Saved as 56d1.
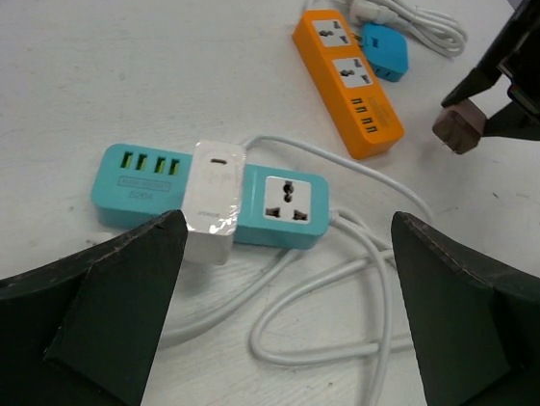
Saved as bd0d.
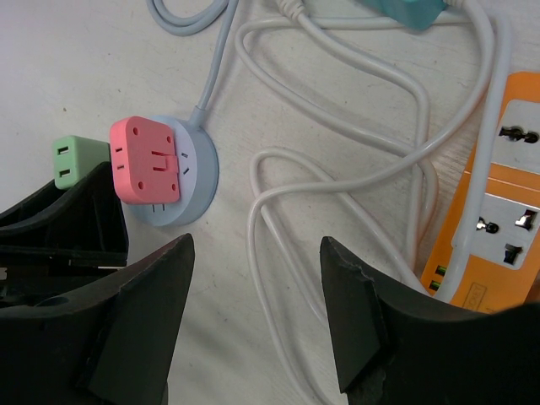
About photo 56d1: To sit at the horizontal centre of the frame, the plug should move left.
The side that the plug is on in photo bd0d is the left.
